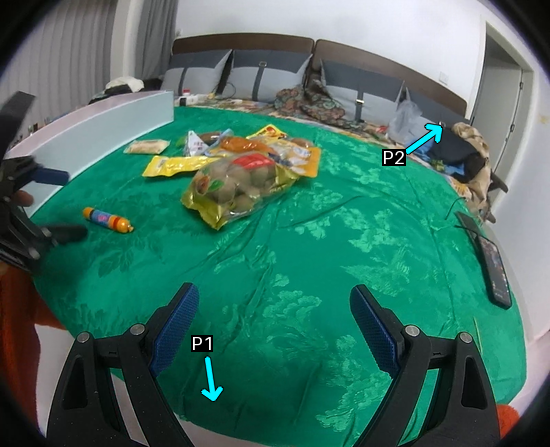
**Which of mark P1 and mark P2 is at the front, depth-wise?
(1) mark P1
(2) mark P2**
(1) mark P1

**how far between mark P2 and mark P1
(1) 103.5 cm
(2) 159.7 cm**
(2) 159.7 cm

